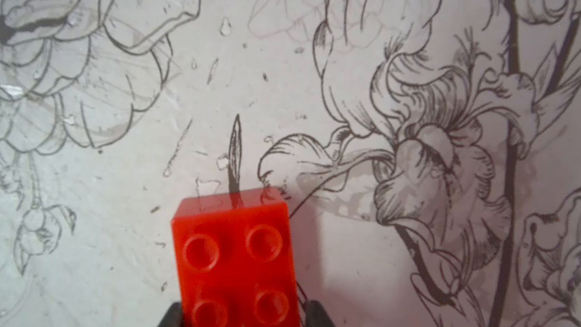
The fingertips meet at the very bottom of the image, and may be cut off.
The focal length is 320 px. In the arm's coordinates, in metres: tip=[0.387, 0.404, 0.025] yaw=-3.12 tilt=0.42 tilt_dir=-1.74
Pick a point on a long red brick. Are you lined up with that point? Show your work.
Long red brick: at (235, 279)
Spot straight below the gripper: (247, 321)
Offset right in the image ~ -0.004 m
Offset up in the image ~ 0.017 m
Image right, in the arm's axes = (cos(yaw), sin(yaw)) = (cos(-3.12), sin(-3.12)) = (-1.000, -0.022)
Image up, in the arm's axes = (-sin(yaw), cos(yaw)) = (0.022, -1.000)
Move = offset right * image right + offset up * image up = -0.004 * (-1.000, -0.022) + 0.017 * (0.022, -1.000) = (0.004, -0.017) m
Goal = tip + move = (0.387, 0.404) + (0.004, -0.017) = (0.391, 0.387) m
Length of the move = sqrt(0.004**2 + (-0.017)**2) = 0.017 m
Lined up (within 0.02 m)? 0.017 < 0.02, so yes
